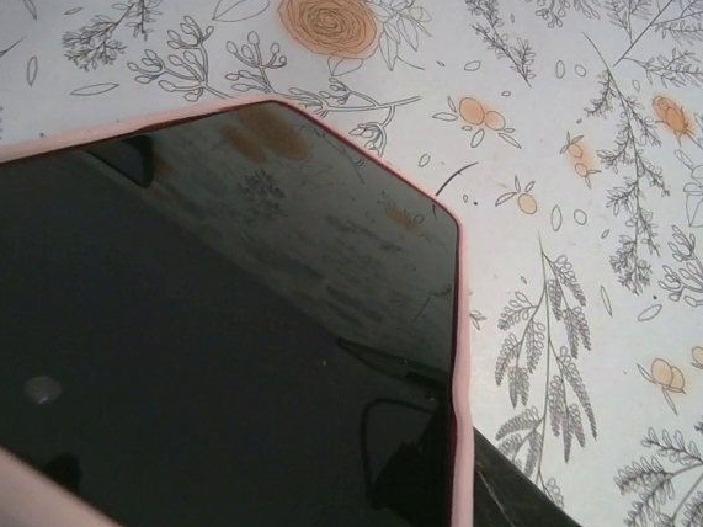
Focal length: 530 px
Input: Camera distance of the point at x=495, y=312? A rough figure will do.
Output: 0.17 m
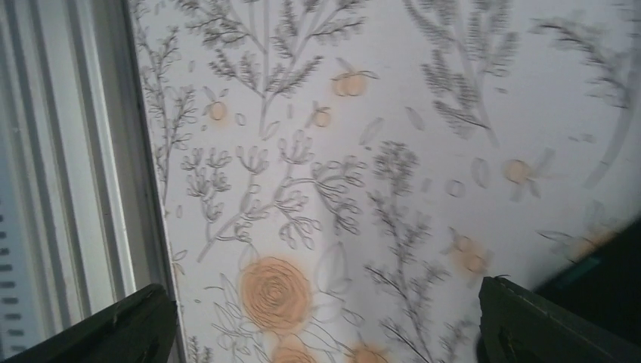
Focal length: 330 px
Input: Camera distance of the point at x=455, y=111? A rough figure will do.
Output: 0.13 m
